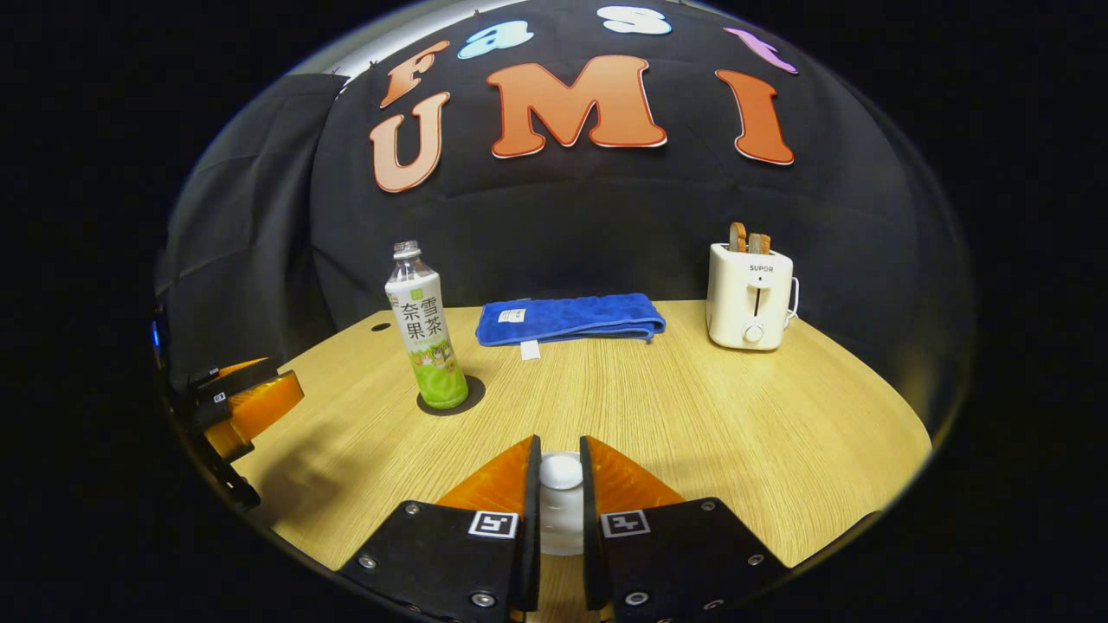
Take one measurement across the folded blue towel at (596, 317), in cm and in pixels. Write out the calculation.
Physical size ~ 36.5 cm
Opposite edges: (479, 323), (662, 315)
Size in the image = sqrt((662 - 479)**2 + (323 - 315)**2) = 183 px
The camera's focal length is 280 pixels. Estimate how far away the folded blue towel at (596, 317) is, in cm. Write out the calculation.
Depth = focal length * physical size / size in the image = 280 * 36.5 / 183 = 55.8 cm
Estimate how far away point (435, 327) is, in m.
0.282
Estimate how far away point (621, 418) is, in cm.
26.8
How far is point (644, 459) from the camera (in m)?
0.204
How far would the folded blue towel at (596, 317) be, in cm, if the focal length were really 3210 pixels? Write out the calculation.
Depth = focal length * physical size / size in the image = 3210 * 36.5 / 183 = 640.2 cm
